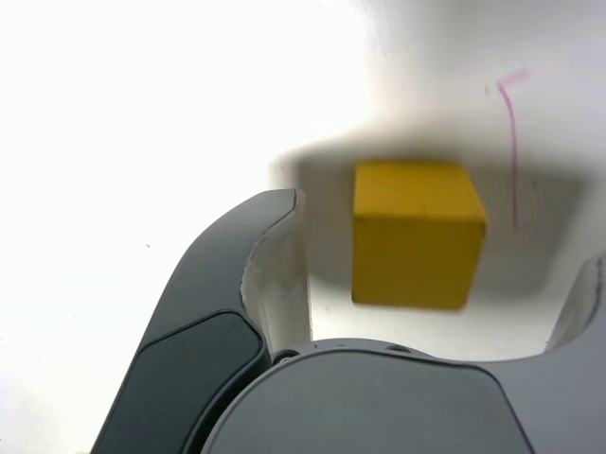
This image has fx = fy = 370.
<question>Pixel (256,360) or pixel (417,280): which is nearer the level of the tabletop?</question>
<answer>pixel (417,280)</answer>
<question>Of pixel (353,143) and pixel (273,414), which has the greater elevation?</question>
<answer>pixel (273,414)</answer>
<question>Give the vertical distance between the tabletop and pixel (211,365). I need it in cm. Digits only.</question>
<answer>10.0</answer>
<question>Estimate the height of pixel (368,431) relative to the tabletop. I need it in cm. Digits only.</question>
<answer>11.1</answer>
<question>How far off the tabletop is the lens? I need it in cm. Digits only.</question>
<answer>13.7</answer>
